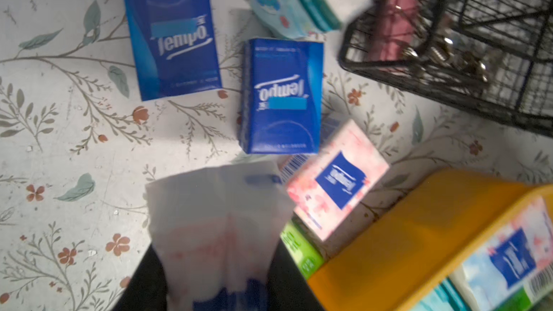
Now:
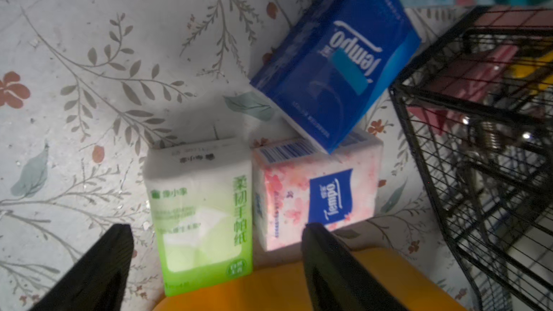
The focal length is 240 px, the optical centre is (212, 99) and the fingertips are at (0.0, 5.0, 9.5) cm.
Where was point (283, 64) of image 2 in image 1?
[246, 127]
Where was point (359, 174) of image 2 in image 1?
[350, 150]
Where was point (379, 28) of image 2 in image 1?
[286, 66]
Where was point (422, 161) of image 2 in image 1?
[416, 88]
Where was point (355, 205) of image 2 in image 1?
[365, 170]
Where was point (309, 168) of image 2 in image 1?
[309, 172]
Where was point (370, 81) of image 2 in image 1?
[306, 96]
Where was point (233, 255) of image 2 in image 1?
[299, 258]
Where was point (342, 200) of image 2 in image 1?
[350, 174]
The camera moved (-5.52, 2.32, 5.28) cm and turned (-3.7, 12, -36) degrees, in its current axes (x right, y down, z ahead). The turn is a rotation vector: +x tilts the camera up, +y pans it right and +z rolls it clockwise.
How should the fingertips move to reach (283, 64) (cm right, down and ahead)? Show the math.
Match in image 1: (246, 127)
Lens distortion: small
Corrected for the turn = (246, 127) rotated by (3.7, -12, 36) degrees = (181, 112)
Disparity in x = 181 - 283 = -102 px
Pixels from centre = 181 - 212 = -31 px
Depth = (focal length · move right - pixels from centre · move ahead) / disparity = (240 · (-5.52) - (-31) · 5.28) / (-102) = (-1324.8 - (-163.68)) / (-102) = -1161.12 / (-102) = 11.4 cm
Right of the camera ≈ 3.4 cm
Down from the camera ≈ -1.5 cm
Offset = (right, down, depth) - fingertips = (3.4, -1.5, 11.4) - (0.0, 5.0, 9.5) = (3.4, -6.5, 1.9) cm
Is that point where the fingertips would close? no
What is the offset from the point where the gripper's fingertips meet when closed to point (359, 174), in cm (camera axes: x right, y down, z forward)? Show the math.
Match in image 1: (350, 150)
Lens distortion: small
Corrected for the turn = (350, 150) rotated by (3.7, -12, 36) degrees = (246, 182)
Disparity in x = 246 - 359 = -113 px
Pixels from centre = 246 - 212 = 34 px
Depth = (focal length · move right - pixels from centre · move ahead) / disparity = (240 · (-5.52) - 34 · 5.28) / (-113) = (-1324.8 - 179.52) / (-113) = -1504.32 / (-113) = 13.3 cm
Right of the camera ≈ 8.2 cm
Down from the camera ≈ 3.9 cm
Offset = (right, down, depth) - fingertips = (8.2, 3.9, 13.3) - (0.0, 5.0, 9.5) = (8.2, -1.1, 3.8) cm
Is that point where the fingertips would close? no
